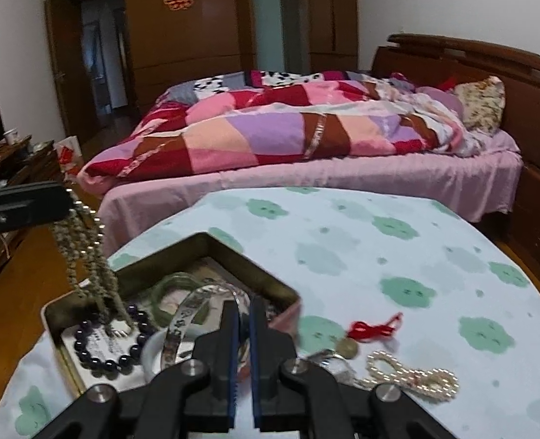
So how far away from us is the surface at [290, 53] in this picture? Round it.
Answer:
approx. 345 cm
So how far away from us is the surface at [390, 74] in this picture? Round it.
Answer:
approx. 229 cm
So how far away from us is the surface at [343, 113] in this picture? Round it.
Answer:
approx. 114 cm
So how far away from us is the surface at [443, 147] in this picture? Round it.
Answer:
approx. 112 cm
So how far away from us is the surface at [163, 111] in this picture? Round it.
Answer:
approx. 138 cm
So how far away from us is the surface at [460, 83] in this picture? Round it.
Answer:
approx. 150 cm
